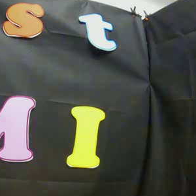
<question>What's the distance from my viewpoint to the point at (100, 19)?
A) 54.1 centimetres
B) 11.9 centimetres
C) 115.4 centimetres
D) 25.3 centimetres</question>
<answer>C)</answer>
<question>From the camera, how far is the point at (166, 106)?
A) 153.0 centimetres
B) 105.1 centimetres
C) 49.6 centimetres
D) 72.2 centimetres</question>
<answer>B)</answer>
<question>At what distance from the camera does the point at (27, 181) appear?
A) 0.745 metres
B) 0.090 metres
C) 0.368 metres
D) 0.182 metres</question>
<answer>A)</answer>
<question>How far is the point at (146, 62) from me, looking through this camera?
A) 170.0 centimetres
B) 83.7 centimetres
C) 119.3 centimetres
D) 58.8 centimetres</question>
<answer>C)</answer>
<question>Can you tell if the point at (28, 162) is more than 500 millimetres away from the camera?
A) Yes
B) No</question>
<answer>A)</answer>
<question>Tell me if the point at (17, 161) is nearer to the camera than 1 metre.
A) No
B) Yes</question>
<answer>B)</answer>
